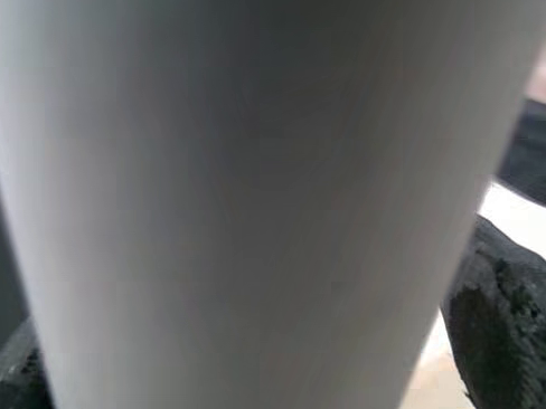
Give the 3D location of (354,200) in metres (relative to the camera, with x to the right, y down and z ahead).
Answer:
(0.008, 0.000, 0.047)

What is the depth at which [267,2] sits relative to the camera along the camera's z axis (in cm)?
3.7

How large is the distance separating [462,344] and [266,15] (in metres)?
0.06

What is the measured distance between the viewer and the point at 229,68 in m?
0.04

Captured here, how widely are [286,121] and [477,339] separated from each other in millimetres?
51

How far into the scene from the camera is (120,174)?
0.04 m

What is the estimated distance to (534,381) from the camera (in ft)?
0.21

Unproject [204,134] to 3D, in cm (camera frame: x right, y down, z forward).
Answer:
(-0.7, -0.7, 4.3)

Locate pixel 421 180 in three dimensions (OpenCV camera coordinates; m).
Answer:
(0.016, -0.003, 0.049)

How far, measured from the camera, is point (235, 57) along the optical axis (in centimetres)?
4.0

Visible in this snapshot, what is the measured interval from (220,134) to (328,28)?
1.4 centimetres

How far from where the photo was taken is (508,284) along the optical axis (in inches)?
2.67

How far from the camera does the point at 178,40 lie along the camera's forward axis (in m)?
0.04

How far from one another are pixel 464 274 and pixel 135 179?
0.06 m

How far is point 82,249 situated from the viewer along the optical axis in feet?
0.16

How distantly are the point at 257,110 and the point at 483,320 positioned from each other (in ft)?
0.17

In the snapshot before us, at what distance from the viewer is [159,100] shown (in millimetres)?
41
